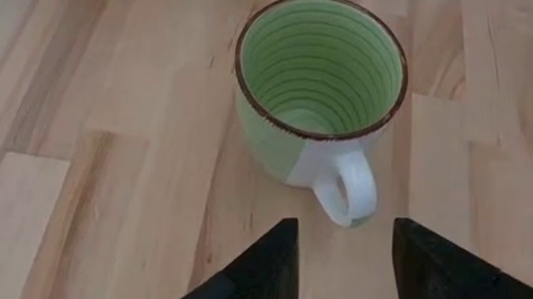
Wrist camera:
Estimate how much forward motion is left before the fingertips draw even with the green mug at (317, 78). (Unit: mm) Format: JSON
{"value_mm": 176}
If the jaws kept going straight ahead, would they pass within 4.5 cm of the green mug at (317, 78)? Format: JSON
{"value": true}
